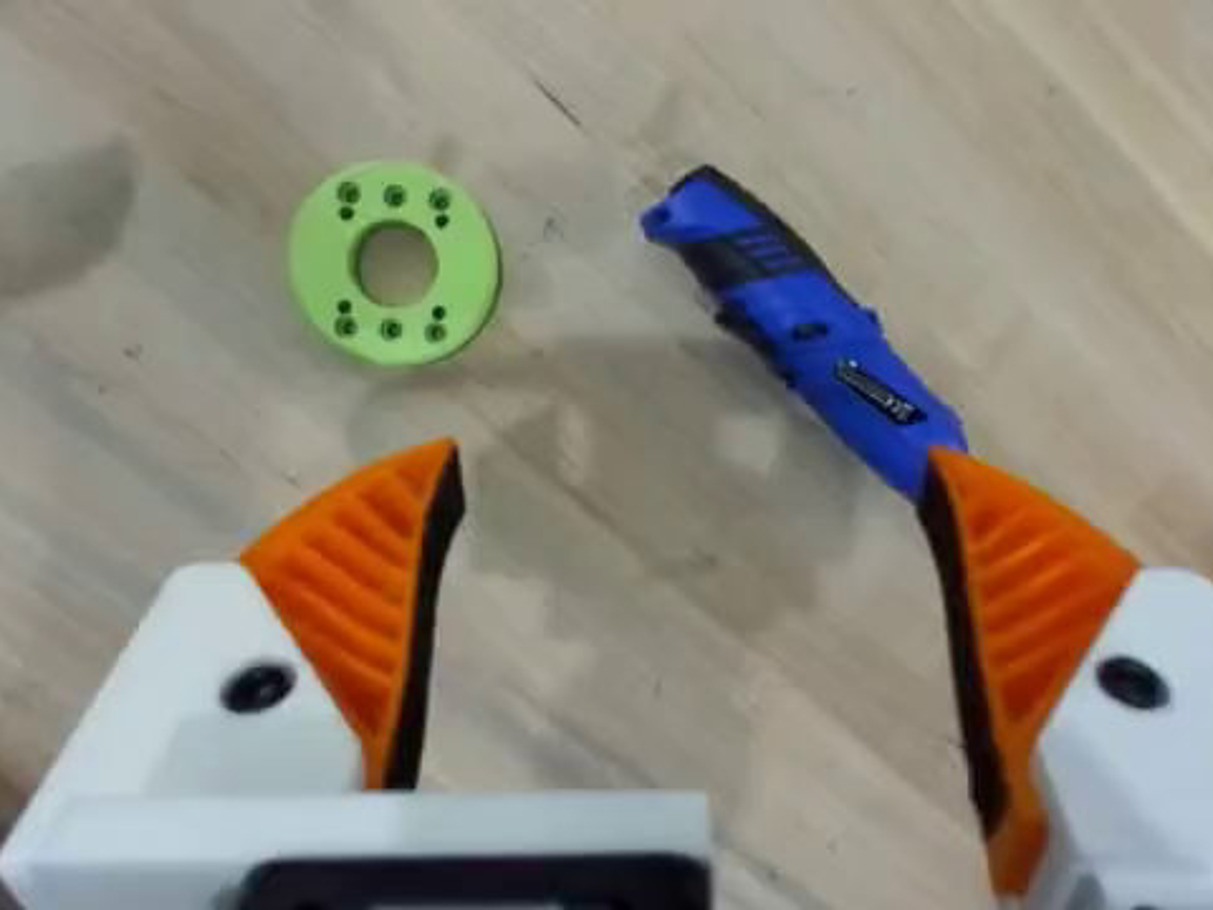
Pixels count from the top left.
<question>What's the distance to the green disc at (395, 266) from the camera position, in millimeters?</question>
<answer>419</answer>
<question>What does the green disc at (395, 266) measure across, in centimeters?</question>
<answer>8.7</answer>
